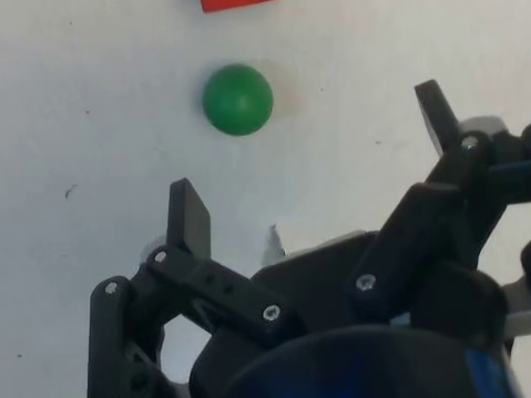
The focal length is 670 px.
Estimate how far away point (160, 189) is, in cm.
49.6
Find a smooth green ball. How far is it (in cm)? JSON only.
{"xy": [236, 93], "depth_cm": 40.5}
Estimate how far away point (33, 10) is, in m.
0.406
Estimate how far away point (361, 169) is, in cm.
48.1
